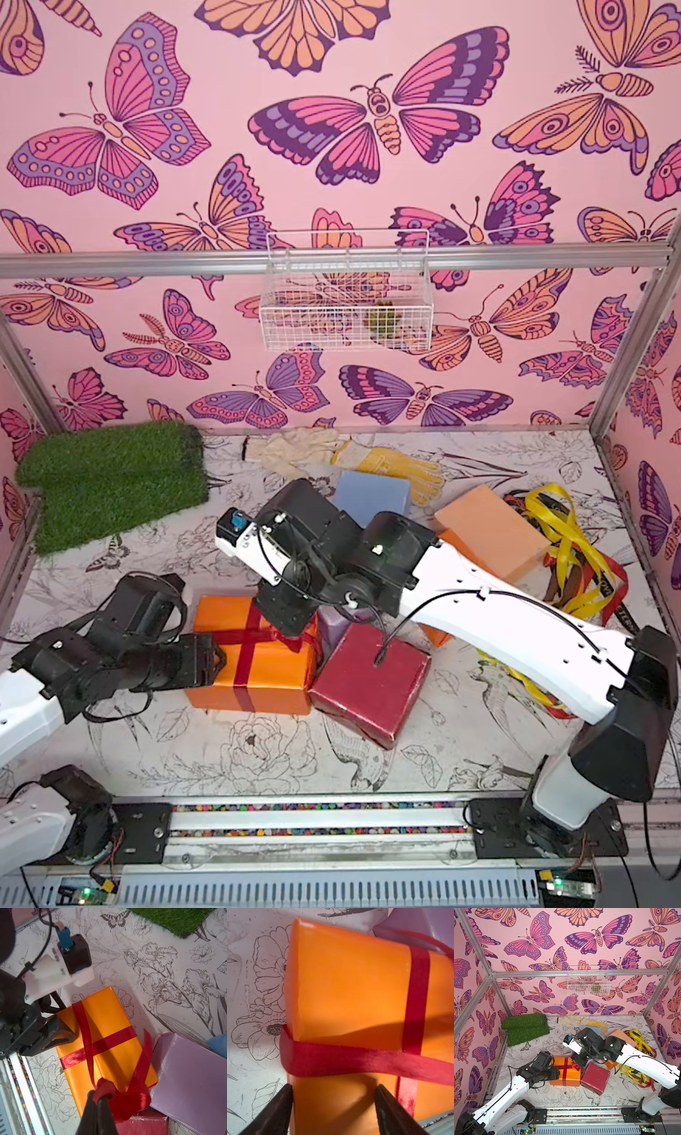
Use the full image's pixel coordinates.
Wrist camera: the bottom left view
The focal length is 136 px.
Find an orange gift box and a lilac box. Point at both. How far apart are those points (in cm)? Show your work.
Orange gift box: pixel (106, 1011), depth ~ 24.6 cm
Lilac box: pixel (195, 1078), depth ~ 24.0 cm
Offset across the image ~ 19.1 cm
Depth offset = 24.6 - 24.0 = 0.6 cm
Distance = sqrt(offset across the image**2 + depth offset**2) = sqrt(19.1**2 + 0.6**2) = 19.1 cm
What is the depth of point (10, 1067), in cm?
36.0
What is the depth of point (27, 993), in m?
0.158
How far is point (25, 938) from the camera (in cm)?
43.5
